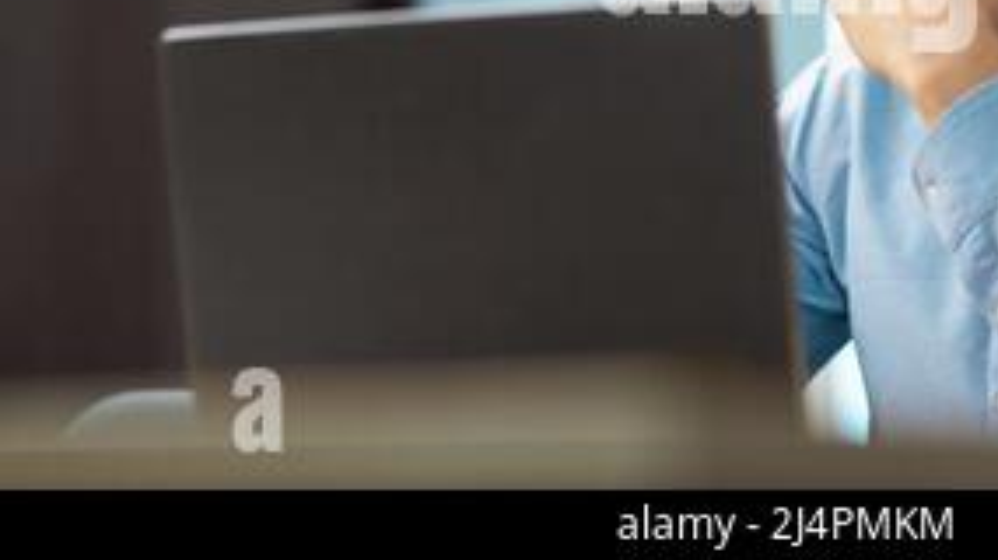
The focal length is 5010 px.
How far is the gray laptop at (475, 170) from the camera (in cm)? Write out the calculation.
Edge pixels: (168, 189), (782, 189)
True size ≈ 30.4 cm
Size in pixels = 782 - 168 = 614 px
Depth = focal length * true size / size in pixels = 5010 * 30.4 / 614 = 248.1 cm
